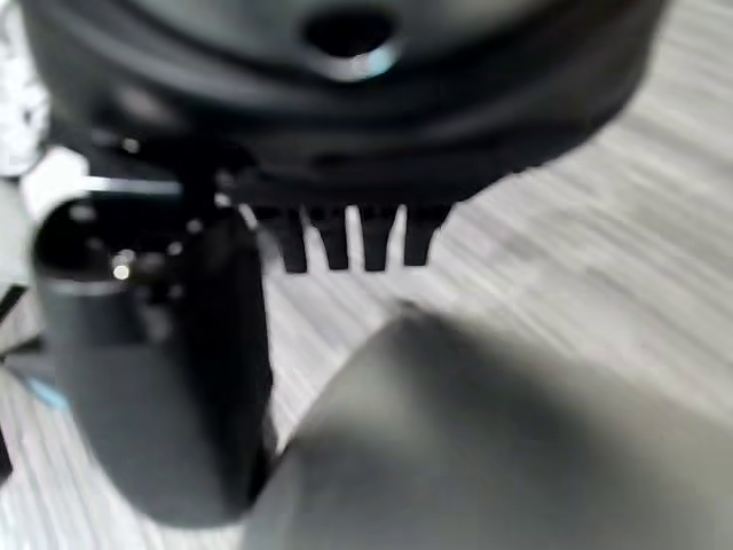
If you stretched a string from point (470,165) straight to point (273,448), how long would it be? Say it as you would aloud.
four inches
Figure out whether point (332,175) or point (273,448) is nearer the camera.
point (332,175)
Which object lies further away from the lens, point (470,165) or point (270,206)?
point (270,206)
